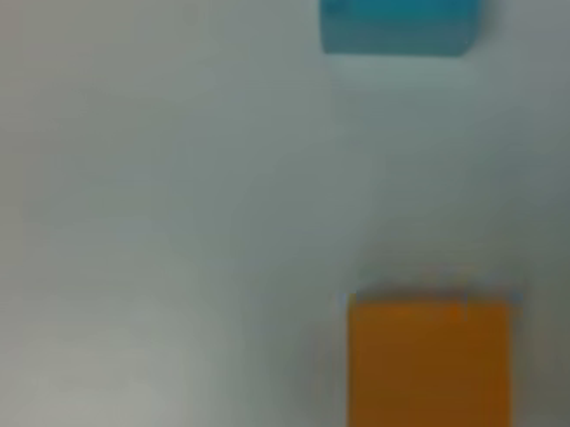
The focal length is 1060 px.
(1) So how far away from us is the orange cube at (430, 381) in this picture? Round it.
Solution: 25 centimetres
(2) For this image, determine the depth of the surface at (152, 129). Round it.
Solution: 29 centimetres
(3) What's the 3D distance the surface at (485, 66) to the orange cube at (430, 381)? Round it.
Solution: 10 centimetres
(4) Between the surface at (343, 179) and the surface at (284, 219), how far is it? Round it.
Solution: 2 centimetres
